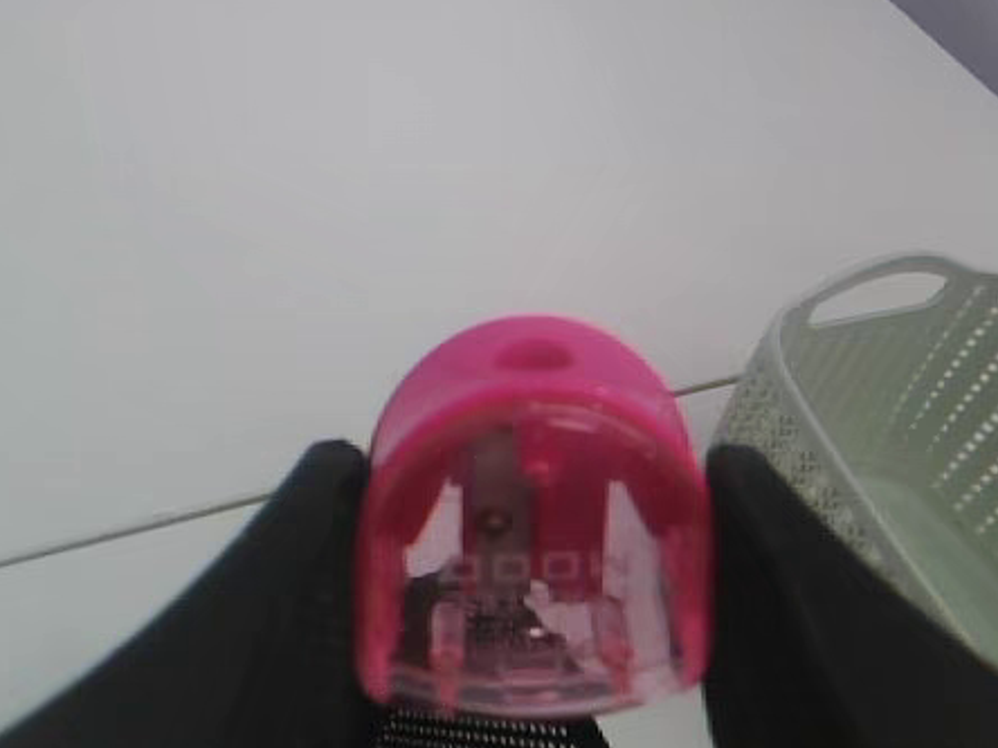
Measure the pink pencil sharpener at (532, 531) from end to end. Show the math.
Real size: about 4.0 cm
Edges: (532, 317), (532, 715)
Apparent size = 715 - 317 = 398 px
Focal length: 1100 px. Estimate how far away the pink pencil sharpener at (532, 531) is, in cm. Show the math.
Distance from the camera = focal length * real size / apparent size = 1100 * 4.0 / 398 = 11.1 cm
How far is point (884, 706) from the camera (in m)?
0.072
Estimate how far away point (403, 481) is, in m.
0.105
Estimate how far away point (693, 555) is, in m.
0.107
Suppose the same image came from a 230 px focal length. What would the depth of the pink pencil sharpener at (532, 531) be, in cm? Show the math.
Distance from the camera = focal length * real size / apparent size = 230 * 4.0 / 398 = 2.3 cm
